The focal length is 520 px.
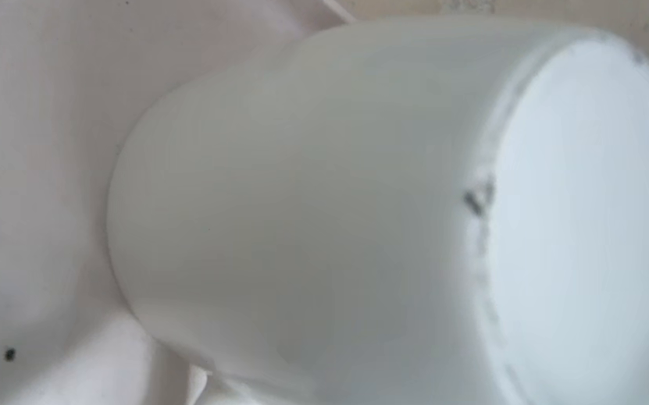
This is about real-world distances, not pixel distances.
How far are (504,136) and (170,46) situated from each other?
10.8cm

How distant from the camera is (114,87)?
13.7cm

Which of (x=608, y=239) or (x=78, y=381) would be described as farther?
(x=78, y=381)

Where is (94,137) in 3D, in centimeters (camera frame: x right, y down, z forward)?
(-6.3, -1.7, 13.3)

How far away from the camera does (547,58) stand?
75 millimetres

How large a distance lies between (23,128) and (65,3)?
0.034 metres

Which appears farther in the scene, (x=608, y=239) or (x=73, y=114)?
(x=73, y=114)

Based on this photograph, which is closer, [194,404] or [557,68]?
[557,68]

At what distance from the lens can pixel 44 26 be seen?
12.5 cm

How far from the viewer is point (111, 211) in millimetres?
134

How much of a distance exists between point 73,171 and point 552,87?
0.110m

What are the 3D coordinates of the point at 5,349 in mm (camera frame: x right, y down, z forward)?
(-80, 35, 120)

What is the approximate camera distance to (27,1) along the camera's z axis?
0.122 meters

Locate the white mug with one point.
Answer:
[329, 248]

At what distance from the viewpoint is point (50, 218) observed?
4.97 inches

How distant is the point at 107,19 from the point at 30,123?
35 millimetres

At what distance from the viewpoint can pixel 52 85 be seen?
0.126m

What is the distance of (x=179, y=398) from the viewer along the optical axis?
0.149 metres
